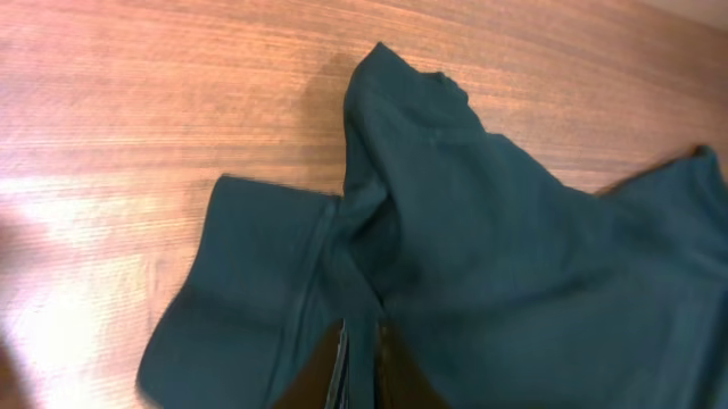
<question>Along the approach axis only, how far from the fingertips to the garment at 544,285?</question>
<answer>Around 15.9 cm.</answer>
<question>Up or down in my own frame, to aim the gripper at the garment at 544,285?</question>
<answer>Down.</answer>
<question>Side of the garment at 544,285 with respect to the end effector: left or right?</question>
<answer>Right.</answer>
